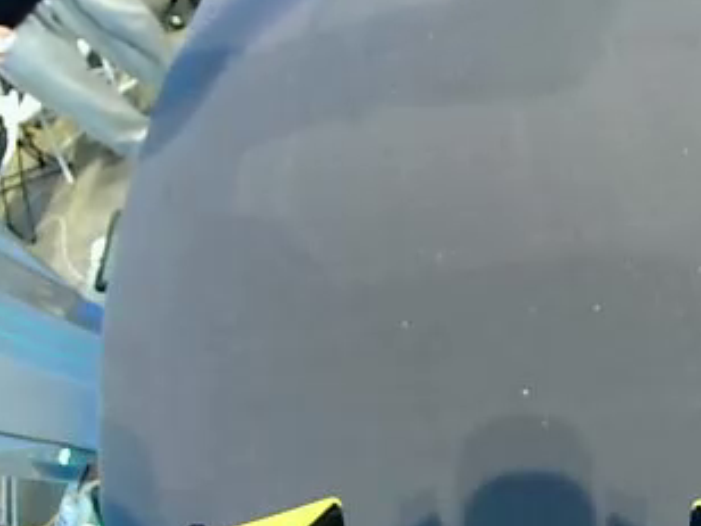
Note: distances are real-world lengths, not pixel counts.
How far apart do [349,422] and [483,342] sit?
0.279 ft

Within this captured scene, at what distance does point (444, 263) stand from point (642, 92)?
0.611 feet

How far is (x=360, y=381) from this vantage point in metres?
0.258

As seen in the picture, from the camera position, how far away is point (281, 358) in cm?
28.2

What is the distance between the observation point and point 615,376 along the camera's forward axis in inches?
8.23

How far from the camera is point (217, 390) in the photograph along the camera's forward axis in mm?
290

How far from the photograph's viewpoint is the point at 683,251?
0.722 feet

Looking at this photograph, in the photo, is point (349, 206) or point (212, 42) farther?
point (212, 42)

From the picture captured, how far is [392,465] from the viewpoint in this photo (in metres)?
0.233

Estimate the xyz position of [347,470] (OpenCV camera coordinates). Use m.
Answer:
(-0.007, 0.109, 0.241)

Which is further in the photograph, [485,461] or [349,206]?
[349,206]

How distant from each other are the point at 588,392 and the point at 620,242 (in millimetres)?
89

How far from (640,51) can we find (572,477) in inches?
12.01

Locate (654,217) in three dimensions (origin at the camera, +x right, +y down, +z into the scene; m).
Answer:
(0.171, -0.031, 0.235)

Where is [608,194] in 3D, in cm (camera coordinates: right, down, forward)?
(14.8, -4.4, 25.0)

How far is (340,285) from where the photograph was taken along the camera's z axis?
0.286m

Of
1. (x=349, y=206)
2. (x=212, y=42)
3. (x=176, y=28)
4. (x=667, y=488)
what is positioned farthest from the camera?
(x=176, y=28)

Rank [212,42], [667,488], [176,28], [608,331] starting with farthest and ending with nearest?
1. [176,28]
2. [212,42]
3. [608,331]
4. [667,488]

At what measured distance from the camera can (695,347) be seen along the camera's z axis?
198 mm

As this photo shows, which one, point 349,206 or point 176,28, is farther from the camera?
point 176,28

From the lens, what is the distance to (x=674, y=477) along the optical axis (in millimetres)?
177

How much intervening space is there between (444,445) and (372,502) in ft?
0.166

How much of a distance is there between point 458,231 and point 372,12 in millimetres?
247
